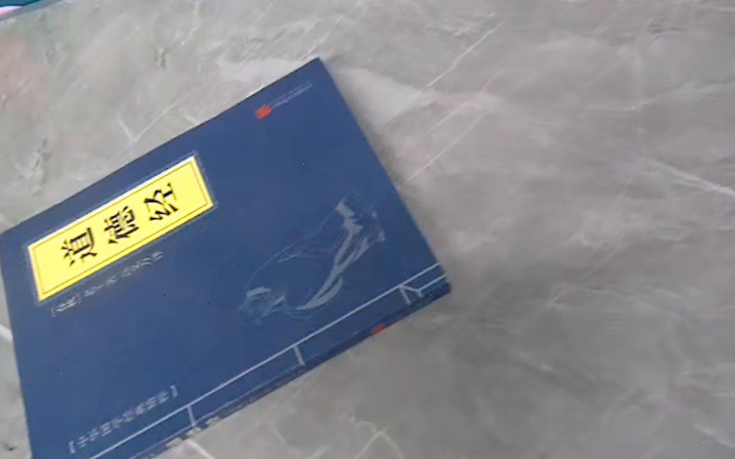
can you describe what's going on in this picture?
a paperback with a dark cover and chinese writing on it is lying at an angle on a grey, marble-look surface. most of the surface to the right is empty. a bit of something teal just peeks in at the top left corner.
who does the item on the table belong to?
can't tell from the photo
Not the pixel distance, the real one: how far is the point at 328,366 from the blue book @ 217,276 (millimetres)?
62 millimetres.
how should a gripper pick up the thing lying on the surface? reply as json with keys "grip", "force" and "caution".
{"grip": "pinch across the thickness near the spine edge", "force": "gentle but firm", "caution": "keep it closed so the pages don't flop open or bend"}
